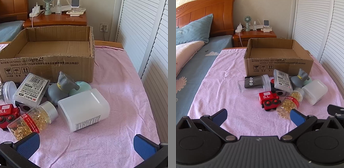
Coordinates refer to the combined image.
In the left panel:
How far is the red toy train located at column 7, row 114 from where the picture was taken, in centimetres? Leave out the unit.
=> 25.3
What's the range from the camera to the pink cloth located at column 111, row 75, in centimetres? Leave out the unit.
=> 40.1
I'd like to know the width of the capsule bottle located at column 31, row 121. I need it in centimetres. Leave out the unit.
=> 4.0
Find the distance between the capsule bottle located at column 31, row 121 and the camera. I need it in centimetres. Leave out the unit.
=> 23.2
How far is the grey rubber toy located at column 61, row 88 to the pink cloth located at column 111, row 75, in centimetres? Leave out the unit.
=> 16.9
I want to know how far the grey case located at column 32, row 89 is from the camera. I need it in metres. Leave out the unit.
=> 0.285
